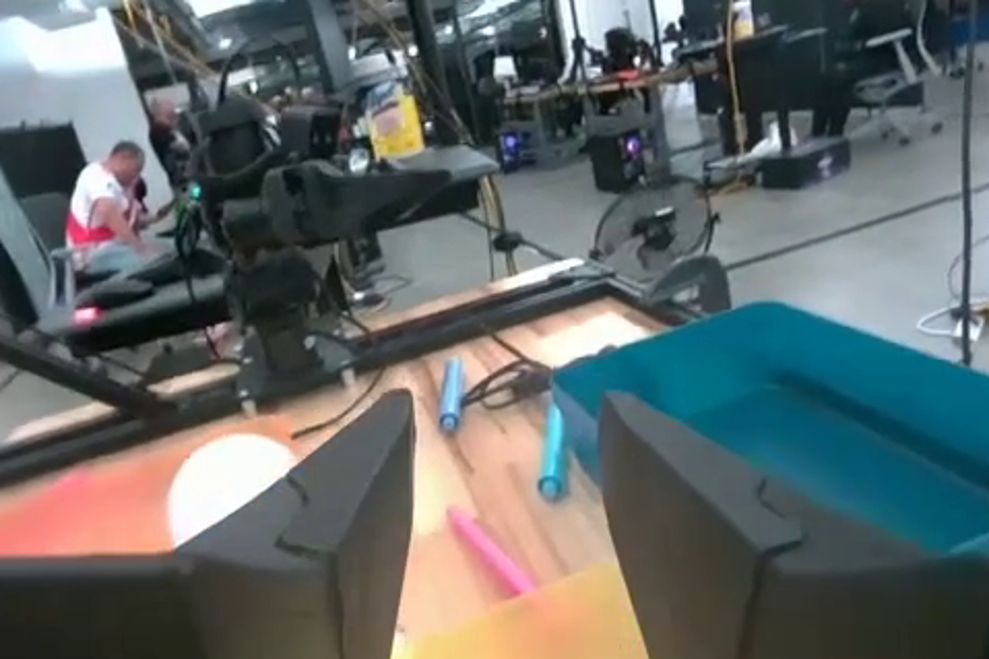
Input: The gripper should point straight at the blue tray @ (961, 459). How far must it move in each in-plane direction?
(1) 0.27m right, 0.15m down (2) 0.27m left, 0.15m down (3) 0.27m right, 0.15m up (4) 0.27m left, 0.15m up
Output: 1
Input: Distance of the pink marker @ (506, 571) from the gripper fingertips?
(1) 0.30m (2) 0.14m
Output: 1
Input: Please report the distance between the lens and the blue tray @ (961, 459).
(1) 0.13m (2) 0.22m (3) 0.37m
Output: 3
